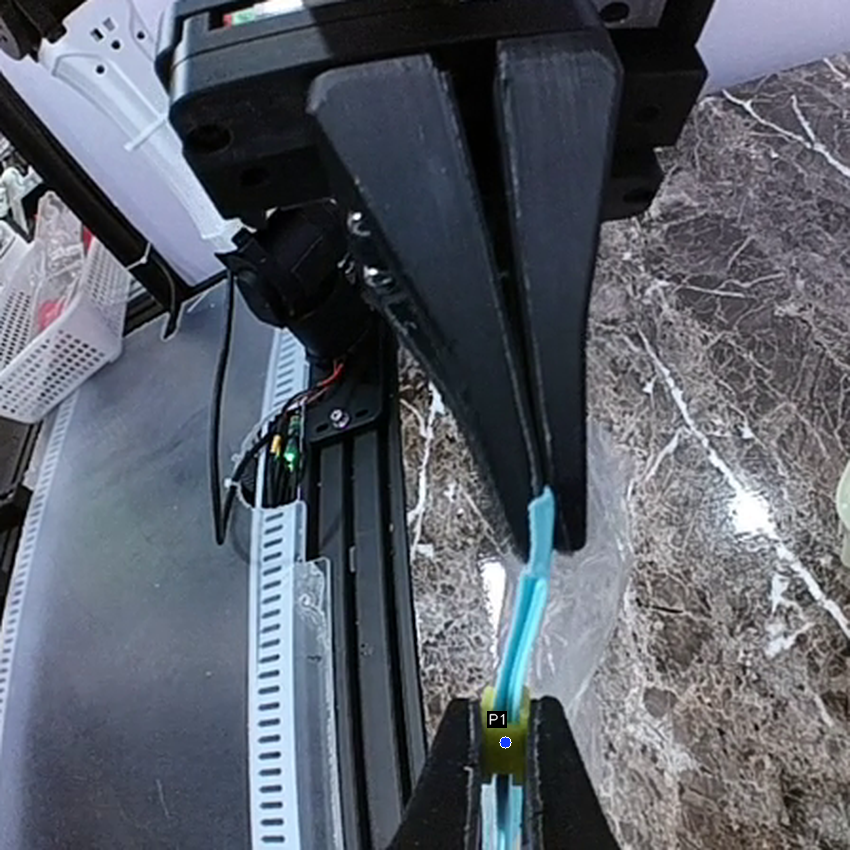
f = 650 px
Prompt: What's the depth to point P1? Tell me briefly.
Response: Approximately 87 mm.

